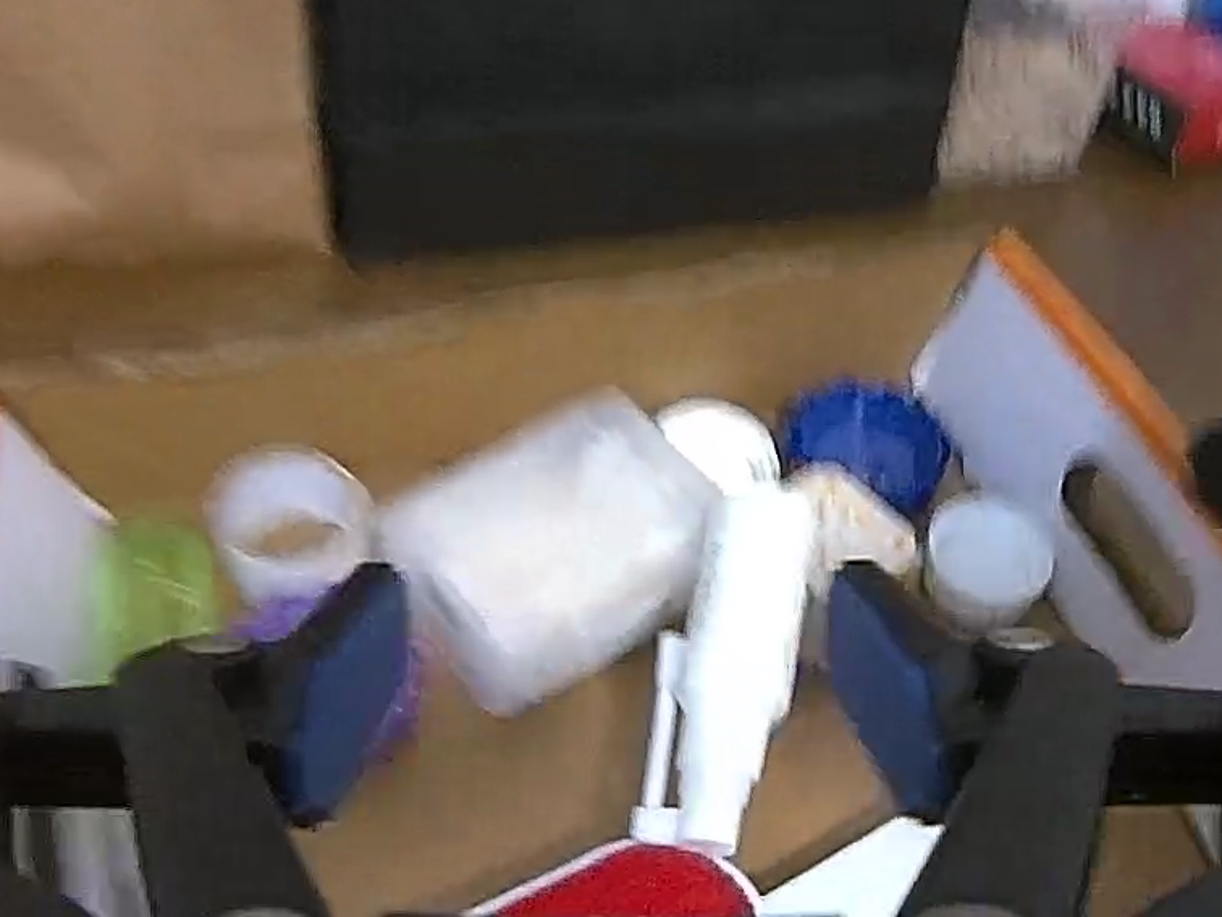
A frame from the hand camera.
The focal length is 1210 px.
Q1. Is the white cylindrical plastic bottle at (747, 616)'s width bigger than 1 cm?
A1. yes

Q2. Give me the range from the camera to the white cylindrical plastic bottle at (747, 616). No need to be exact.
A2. It's about 29 cm away.

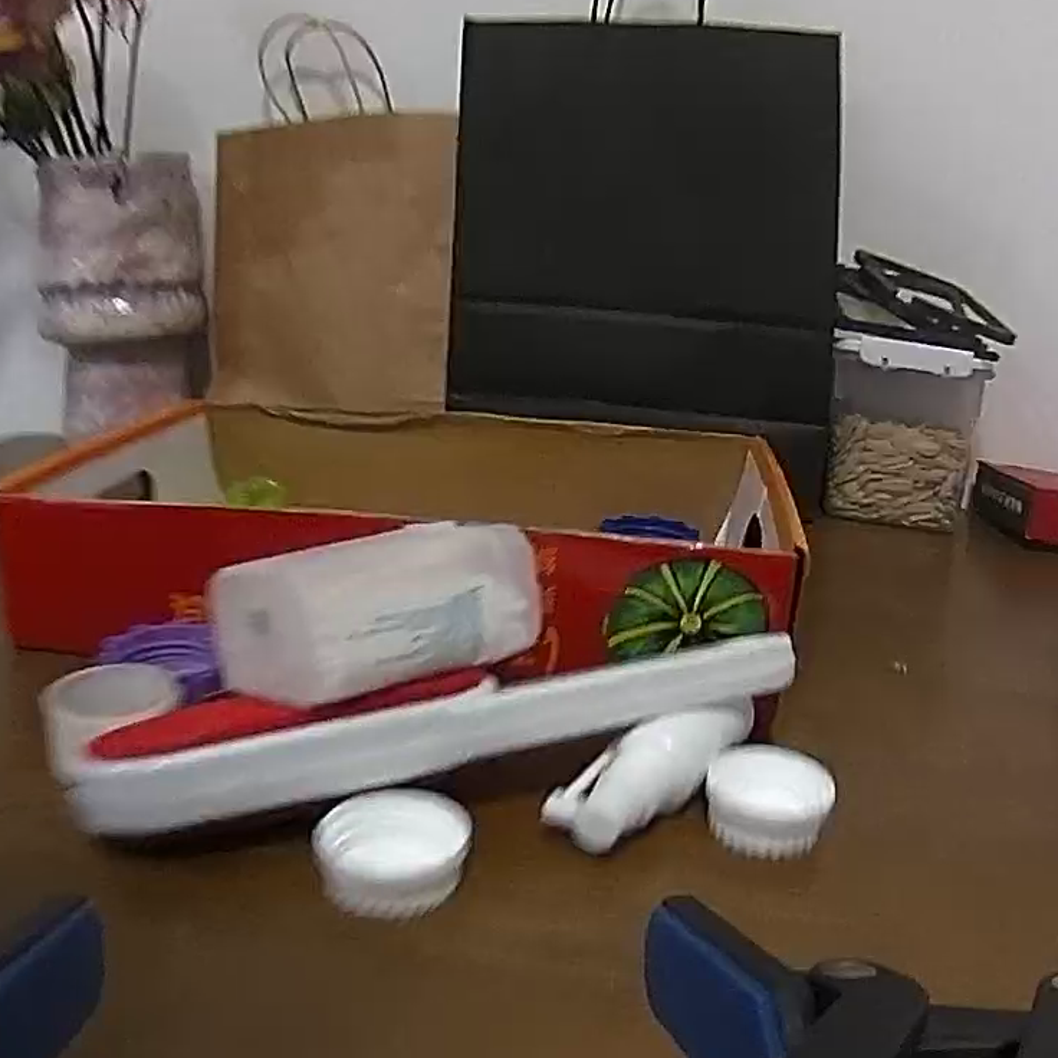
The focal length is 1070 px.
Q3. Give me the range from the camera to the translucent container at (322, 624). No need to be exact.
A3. It's about 30 cm away.

